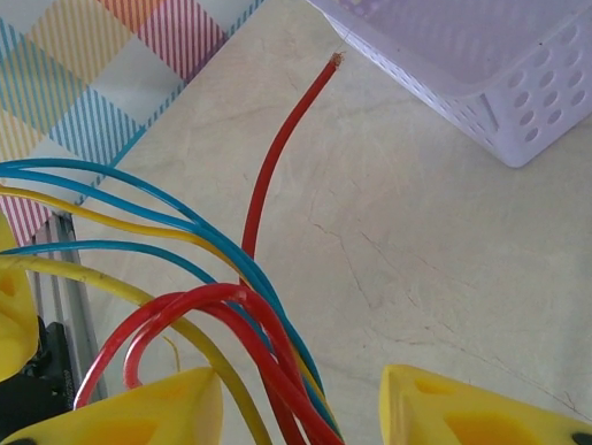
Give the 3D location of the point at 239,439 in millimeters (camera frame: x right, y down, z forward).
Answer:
(-36, 138, 285)

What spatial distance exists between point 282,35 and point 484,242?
35.1 cm

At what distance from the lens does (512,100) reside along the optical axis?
214 millimetres

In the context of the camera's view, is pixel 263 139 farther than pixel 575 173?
Yes

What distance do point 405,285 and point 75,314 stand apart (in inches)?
14.18

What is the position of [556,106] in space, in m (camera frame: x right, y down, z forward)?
(0.135, -0.060, 0.233)

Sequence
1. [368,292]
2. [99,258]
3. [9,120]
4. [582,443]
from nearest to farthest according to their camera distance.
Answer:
1. [582,443]
2. [368,292]
3. [99,258]
4. [9,120]

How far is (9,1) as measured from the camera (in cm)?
49.0

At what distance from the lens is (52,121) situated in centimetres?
57.4

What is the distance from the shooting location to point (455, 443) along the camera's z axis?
0.205 feet

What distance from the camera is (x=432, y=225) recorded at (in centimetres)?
27.8

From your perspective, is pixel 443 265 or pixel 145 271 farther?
pixel 145 271

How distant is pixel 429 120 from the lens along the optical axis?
31.9cm

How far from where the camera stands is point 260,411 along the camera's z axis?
0.287m

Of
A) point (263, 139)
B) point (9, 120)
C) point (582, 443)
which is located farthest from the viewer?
point (9, 120)

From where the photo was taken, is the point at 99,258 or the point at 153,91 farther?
the point at 153,91

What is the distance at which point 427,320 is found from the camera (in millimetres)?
252

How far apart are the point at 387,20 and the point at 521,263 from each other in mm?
260

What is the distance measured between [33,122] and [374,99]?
0.444 m

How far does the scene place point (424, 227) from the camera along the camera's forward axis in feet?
0.922

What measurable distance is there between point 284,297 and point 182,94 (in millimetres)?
364

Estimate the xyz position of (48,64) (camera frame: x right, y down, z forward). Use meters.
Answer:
(-0.300, -0.191, 0.540)

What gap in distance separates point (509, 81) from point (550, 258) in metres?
0.093
